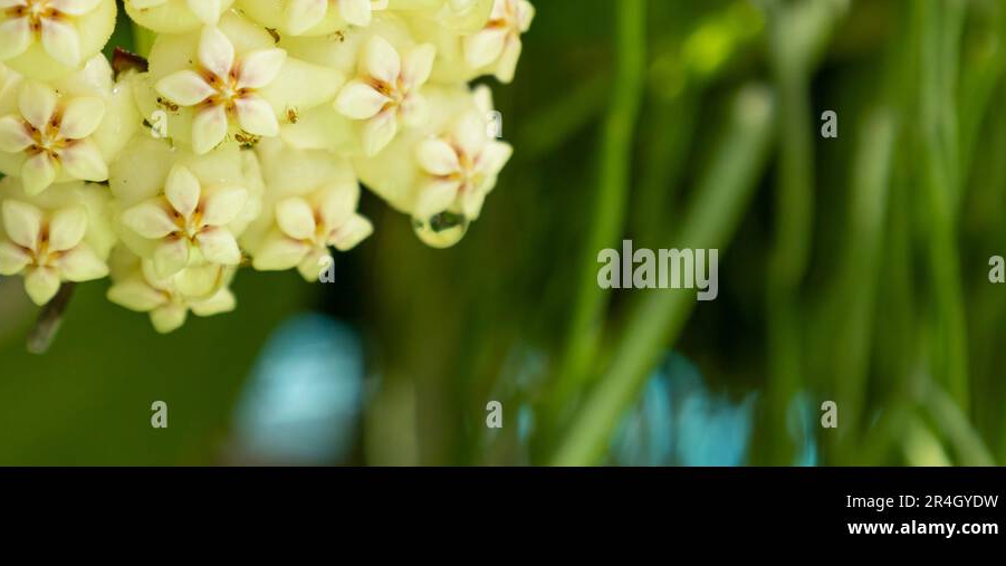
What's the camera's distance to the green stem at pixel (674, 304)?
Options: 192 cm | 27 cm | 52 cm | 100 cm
27 cm

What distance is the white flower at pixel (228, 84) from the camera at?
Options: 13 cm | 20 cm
20 cm

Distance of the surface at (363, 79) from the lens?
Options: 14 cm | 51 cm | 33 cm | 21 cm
21 cm

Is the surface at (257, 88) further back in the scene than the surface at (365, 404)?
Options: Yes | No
No

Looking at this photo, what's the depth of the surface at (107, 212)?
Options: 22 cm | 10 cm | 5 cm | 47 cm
22 cm

